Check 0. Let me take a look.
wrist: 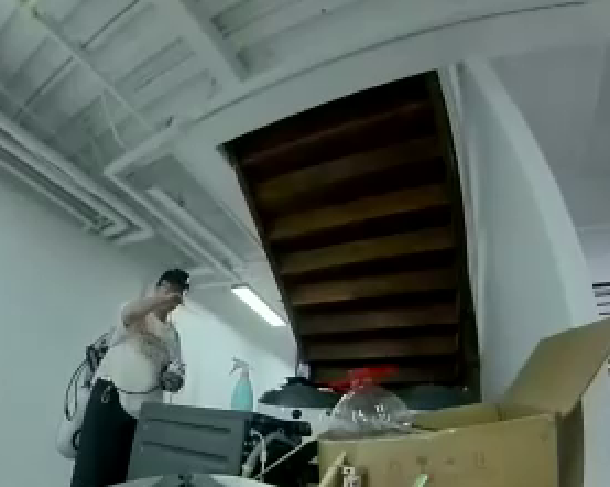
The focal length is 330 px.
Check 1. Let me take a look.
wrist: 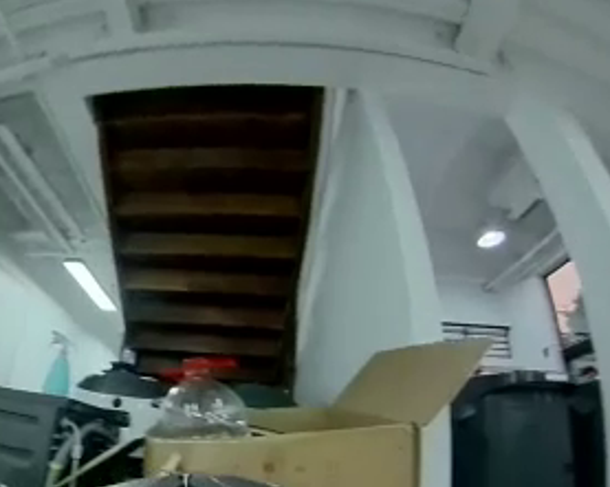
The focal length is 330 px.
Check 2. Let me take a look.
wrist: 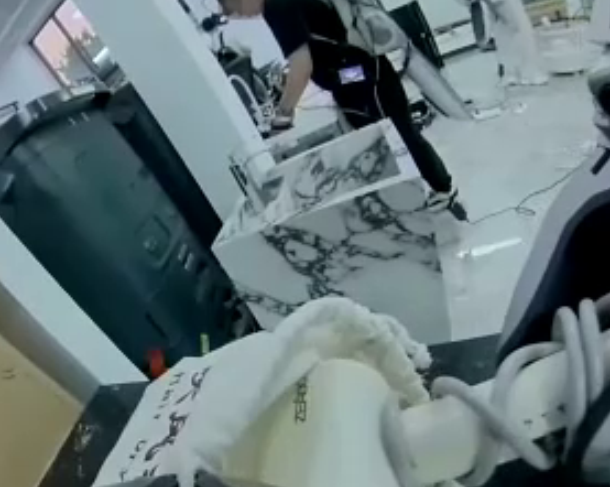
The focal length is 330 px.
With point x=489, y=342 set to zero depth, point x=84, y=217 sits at 1.6ft.
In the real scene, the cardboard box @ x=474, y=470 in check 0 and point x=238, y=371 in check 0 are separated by 2.7ft, point to point.
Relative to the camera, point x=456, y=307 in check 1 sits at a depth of 21.9ft.
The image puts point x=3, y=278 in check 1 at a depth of 7.3ft.
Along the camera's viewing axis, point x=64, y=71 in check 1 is 4.4ft out.
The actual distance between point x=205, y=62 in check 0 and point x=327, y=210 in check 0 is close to 3.9ft.
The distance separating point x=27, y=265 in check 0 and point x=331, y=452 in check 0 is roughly 7.5ft.
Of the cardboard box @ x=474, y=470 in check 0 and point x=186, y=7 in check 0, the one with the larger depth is point x=186, y=7 in check 0.
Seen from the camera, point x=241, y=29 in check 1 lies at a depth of 4.8ft.
